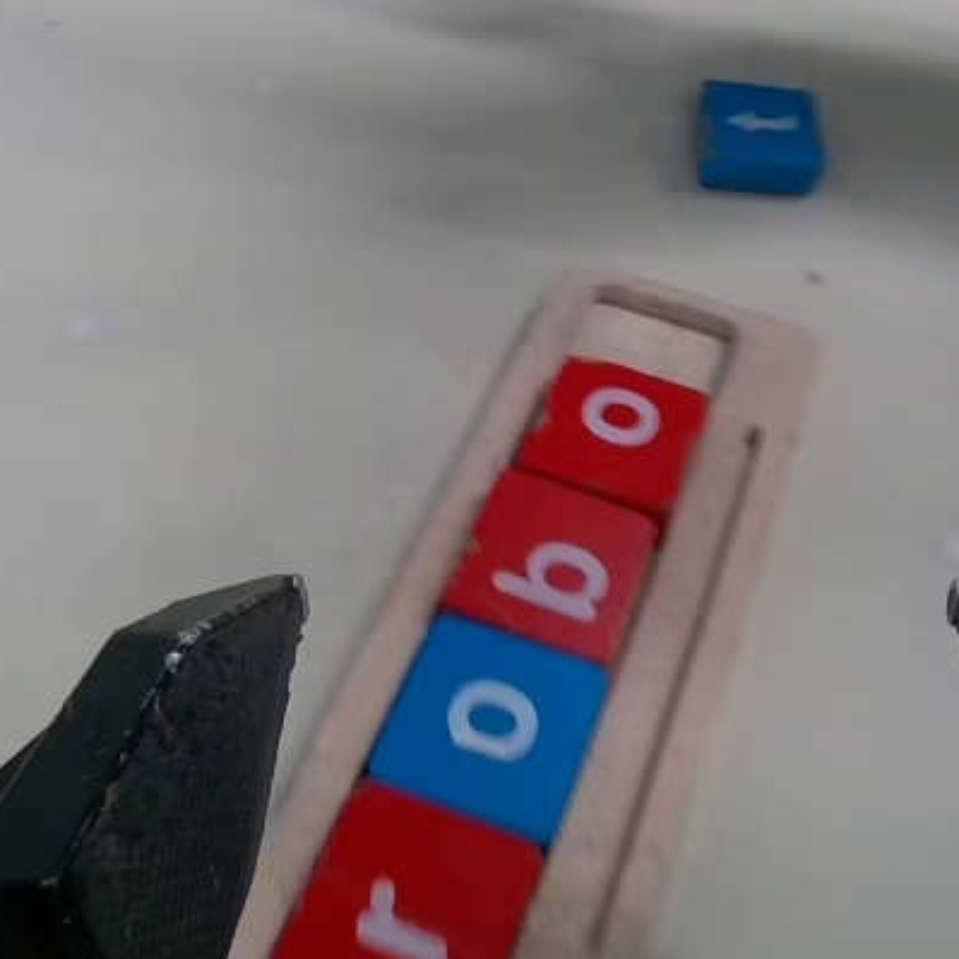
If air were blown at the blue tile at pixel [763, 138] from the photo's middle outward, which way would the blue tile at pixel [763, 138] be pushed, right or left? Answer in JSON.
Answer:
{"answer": "right"}
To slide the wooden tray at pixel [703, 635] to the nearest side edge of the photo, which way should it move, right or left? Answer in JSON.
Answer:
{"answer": "right"}
